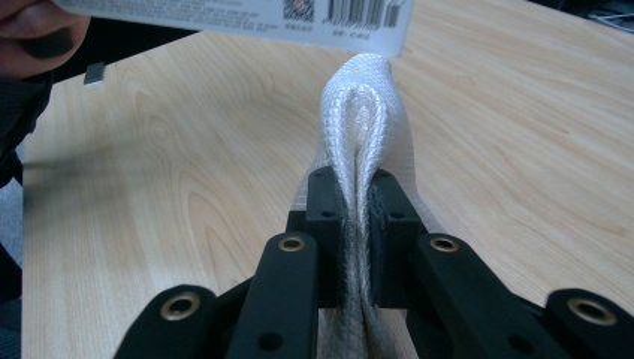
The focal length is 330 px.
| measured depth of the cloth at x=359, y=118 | 11.3 cm |
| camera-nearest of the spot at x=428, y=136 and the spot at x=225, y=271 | the spot at x=225, y=271 |
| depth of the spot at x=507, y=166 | 24.8 cm |
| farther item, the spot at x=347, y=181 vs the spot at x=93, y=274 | the spot at x=93, y=274 |
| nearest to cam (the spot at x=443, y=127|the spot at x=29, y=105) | the spot at x=29, y=105 |
